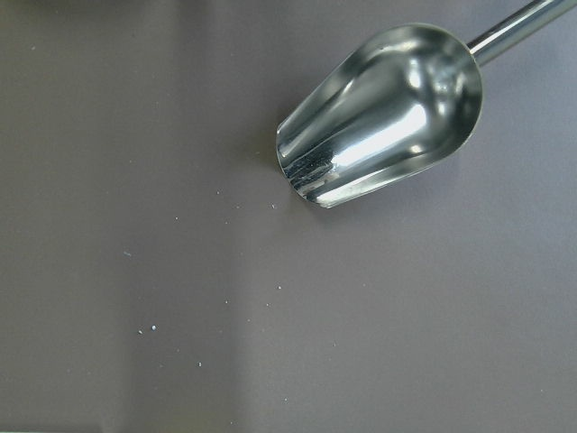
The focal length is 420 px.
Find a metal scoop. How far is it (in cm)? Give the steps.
Pixel: (398, 107)
Opposite edges: (378, 33), (470, 132)
Size in the image = sqrt((470 - 378)^2 + (132 - 33)^2) = 135 px
Actual size: about 9.1 cm
Distance = focal length * actual size / size in the image = 420 * 9.1 / 135 = 28.3 cm
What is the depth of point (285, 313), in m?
0.320
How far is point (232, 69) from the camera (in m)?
0.318
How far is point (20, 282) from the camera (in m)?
0.321
